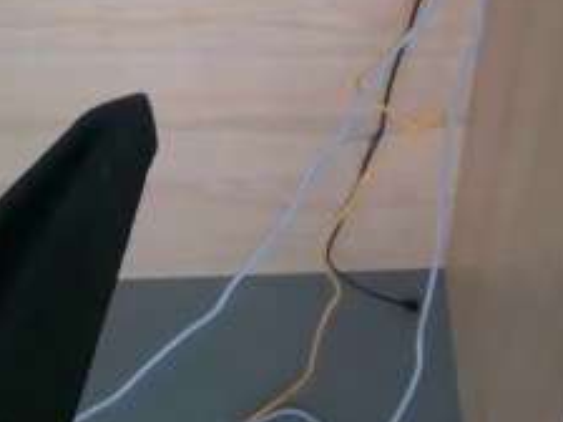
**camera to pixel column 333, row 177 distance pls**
In camera coordinates, pixel column 333, row 177 has a depth of 1085 mm.

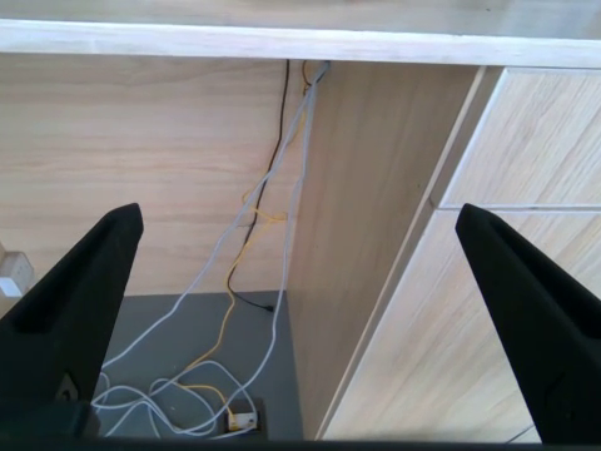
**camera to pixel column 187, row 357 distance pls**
In camera coordinates, pixel column 187, row 357 has a depth of 1069 mm.

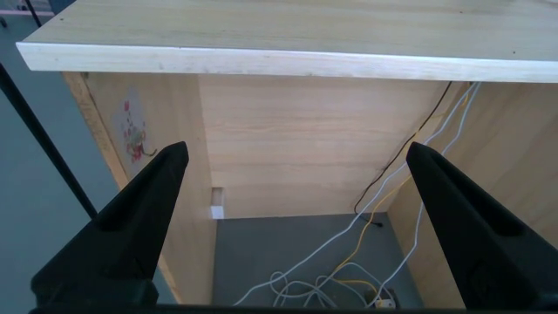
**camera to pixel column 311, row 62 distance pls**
In camera coordinates, pixel column 311, row 62 has a depth of 206 mm.

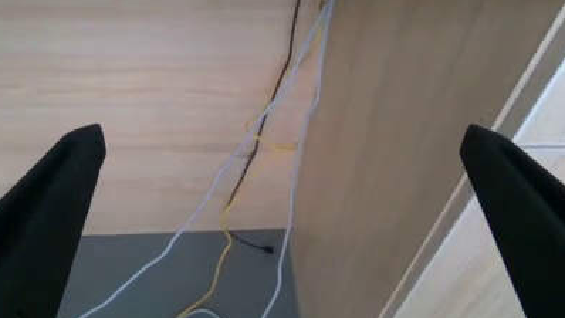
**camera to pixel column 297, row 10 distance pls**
In camera coordinates, pixel column 297, row 10 has a depth of 786 mm.

